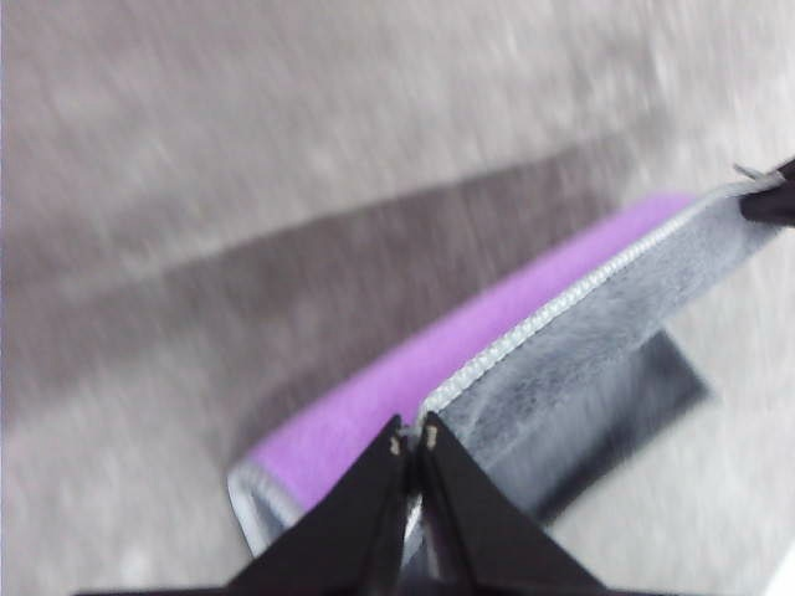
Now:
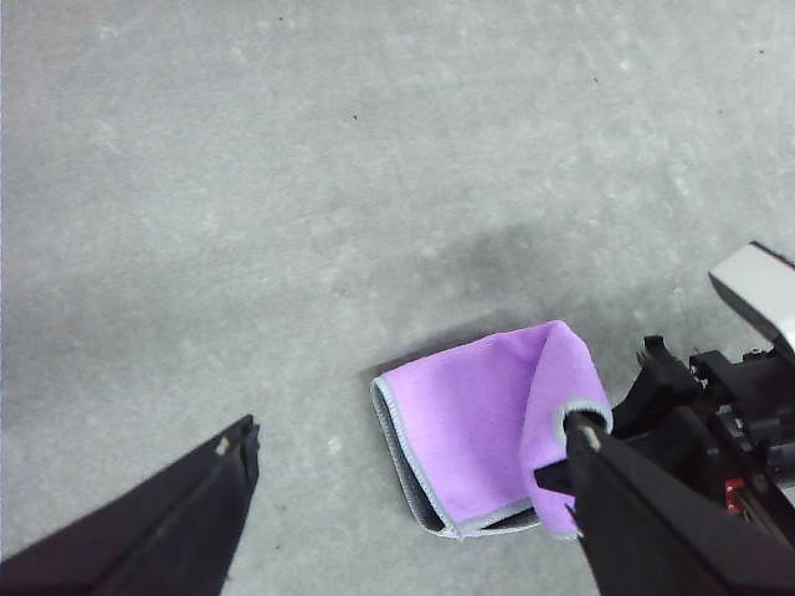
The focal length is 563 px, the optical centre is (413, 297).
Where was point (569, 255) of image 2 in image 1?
[532, 169]
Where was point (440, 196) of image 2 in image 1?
[340, 43]
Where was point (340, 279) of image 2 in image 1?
[135, 220]
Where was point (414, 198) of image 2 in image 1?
[291, 40]
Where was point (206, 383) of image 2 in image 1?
out of view
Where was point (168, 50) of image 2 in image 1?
out of view
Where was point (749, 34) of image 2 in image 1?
out of view
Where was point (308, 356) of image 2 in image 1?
[64, 403]
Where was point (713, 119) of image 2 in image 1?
out of view
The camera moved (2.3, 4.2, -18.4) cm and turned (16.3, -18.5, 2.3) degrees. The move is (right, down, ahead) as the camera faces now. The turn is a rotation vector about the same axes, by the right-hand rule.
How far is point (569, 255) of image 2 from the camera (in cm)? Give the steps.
In image 1: (532, 169)
Lens distortion: small
Without the rotation = (532, 169) rotated by (-16.3, 18.5, -2.3) degrees = (736, 318)
Shift in x = 736 - 569 = 167 px
Pixels from centre = 736 - 413 = 323 px
Depth = (focal length * move right - pixels from centre * move ahead) / shift = (563 * 2.3 - 323 * (-18.4)) / 167 = (1294.9 - (-5943.2)) / 167 = 7238.1 / 167 = 43.3 cm
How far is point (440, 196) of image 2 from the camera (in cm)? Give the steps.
In image 1: (340, 43)
Lens distortion: small
Without the rotation = (340, 43) rotated by (-16.3, 18.5, -2.3) degrees = (517, 217)
Shift in x = 517 - 440 = 77 px
Pixels from centre = 517 - 413 = 104 px
Depth = (focal length * move right - pixels from centre * move ahead) / shift = (563 * 2.3 - 104 * (-18.4)) / 77 = (1294.9 - (-1913.6)) / 77 = 3208.5 / 77 = 41.7 cm
